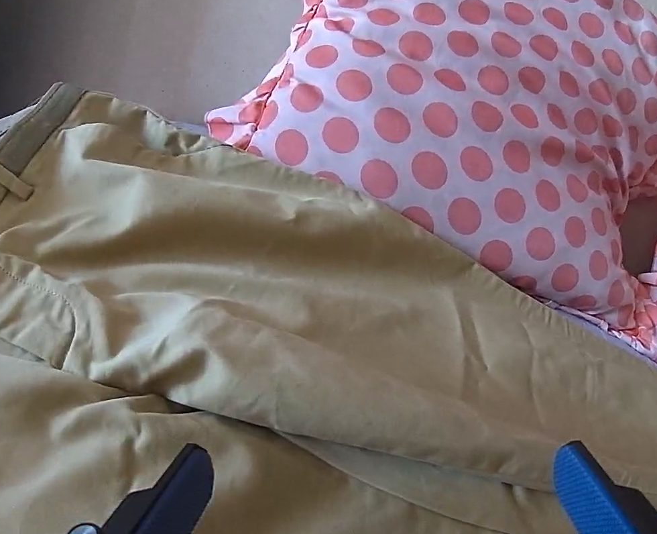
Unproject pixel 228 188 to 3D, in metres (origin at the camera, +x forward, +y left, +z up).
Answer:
(0.252, 0.064, 0.051)

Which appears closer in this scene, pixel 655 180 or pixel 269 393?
pixel 269 393

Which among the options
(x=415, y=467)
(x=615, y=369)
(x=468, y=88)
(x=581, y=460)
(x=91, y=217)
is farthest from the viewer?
(x=468, y=88)

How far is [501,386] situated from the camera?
0.220 meters

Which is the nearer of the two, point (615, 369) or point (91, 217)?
point (91, 217)

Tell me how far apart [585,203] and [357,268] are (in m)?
0.229

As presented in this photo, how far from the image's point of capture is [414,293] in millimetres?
270

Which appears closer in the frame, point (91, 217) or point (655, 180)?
point (91, 217)

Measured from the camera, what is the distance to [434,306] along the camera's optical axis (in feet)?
0.875

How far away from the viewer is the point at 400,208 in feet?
0.990

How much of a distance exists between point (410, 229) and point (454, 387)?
0.394ft

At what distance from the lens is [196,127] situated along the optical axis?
0.474 m

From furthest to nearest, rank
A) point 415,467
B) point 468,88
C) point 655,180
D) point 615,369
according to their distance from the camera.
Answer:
1. point 655,180
2. point 468,88
3. point 615,369
4. point 415,467

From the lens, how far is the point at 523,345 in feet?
0.824

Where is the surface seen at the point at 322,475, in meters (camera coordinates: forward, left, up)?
(0.144, 0.004, -0.080)

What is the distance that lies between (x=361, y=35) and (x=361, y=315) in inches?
9.41

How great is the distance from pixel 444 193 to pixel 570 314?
0.171 metres

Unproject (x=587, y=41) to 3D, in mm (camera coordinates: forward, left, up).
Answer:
(300, -236, 234)

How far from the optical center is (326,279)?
25.0cm

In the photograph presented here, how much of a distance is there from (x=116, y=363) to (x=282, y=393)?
66 mm

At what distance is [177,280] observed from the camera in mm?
215

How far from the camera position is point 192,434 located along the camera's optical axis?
133mm

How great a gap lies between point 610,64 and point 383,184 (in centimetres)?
27.2
